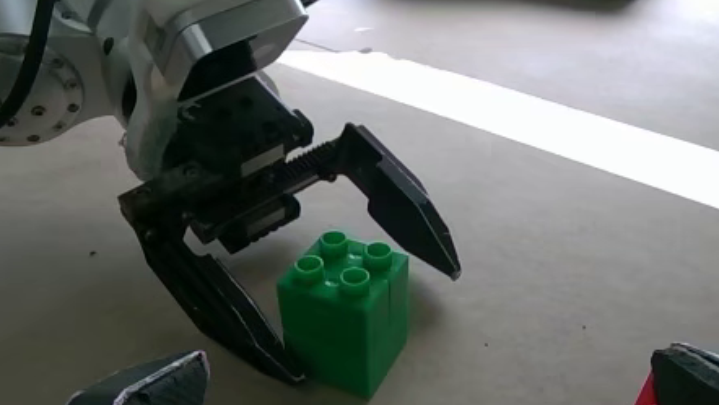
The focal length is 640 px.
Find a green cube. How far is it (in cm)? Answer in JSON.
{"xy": [345, 290], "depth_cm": 18.8}
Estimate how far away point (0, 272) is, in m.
0.26
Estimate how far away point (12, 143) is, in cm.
27.7
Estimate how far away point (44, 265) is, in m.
0.27
